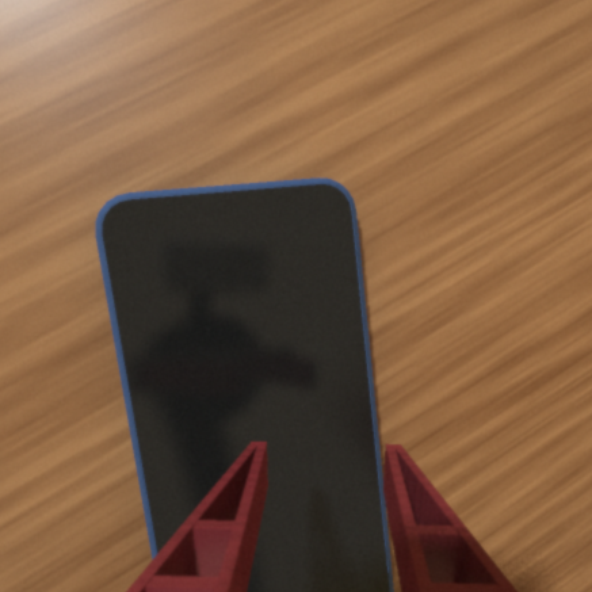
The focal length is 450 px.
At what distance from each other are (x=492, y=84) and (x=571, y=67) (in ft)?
0.093

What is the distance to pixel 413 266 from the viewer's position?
0.450 feet

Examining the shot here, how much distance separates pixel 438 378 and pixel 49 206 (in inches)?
4.79

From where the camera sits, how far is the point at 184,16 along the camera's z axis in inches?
4.83

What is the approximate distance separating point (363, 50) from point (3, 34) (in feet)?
0.302

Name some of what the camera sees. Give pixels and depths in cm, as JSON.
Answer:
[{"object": "phone", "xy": [258, 363], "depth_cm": 12.3}]

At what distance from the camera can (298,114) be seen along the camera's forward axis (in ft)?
0.423

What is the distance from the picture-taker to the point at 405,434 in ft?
0.459

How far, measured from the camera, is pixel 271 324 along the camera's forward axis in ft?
0.402

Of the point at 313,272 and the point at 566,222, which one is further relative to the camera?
the point at 566,222

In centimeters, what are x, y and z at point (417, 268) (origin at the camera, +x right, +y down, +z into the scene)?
(3.8, -0.8, 13.7)

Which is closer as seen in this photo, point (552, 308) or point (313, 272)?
point (313, 272)

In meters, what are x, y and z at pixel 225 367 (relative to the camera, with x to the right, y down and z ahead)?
(-0.019, 0.020, 0.121)

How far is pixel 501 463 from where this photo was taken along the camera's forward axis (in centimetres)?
14.6

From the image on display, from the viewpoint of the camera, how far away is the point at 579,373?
0.149 m

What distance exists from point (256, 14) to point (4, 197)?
0.082 metres

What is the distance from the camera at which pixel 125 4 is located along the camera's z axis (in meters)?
0.120
